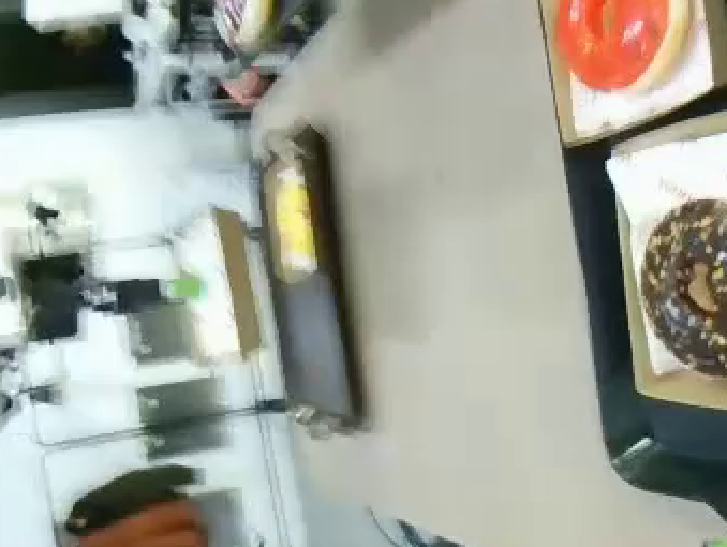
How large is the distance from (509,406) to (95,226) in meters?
3.87

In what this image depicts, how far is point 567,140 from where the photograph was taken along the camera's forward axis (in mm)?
464

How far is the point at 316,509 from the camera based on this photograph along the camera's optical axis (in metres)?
4.13

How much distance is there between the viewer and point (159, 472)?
4078mm

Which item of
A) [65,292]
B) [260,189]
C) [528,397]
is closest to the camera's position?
[528,397]

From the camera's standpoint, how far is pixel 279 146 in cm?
106.7

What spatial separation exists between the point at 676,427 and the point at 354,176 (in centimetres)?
52.1

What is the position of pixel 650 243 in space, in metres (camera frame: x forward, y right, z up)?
(0.397, 0.153, 0.018)

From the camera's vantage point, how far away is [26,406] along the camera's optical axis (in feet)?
12.80

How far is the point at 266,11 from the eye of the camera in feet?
2.16

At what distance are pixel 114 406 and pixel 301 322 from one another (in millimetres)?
3300

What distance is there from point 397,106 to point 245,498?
390.0 centimetres

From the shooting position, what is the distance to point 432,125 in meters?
0.70

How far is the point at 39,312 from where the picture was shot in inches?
27.92

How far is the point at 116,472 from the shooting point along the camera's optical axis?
159.67 inches

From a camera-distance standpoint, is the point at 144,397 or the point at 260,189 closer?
the point at 260,189

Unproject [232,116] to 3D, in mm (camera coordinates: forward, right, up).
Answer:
(4010, -695, 824)

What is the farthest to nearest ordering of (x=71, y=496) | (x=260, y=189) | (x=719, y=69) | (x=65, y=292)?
(x=71, y=496)
(x=260, y=189)
(x=65, y=292)
(x=719, y=69)

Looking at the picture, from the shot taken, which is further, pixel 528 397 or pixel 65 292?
pixel 65 292

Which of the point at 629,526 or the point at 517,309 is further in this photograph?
the point at 517,309

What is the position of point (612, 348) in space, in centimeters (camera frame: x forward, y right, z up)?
(46.9, 15.6, -4.6)

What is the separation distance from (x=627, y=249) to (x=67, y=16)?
297.0 cm

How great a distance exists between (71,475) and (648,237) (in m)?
4.12
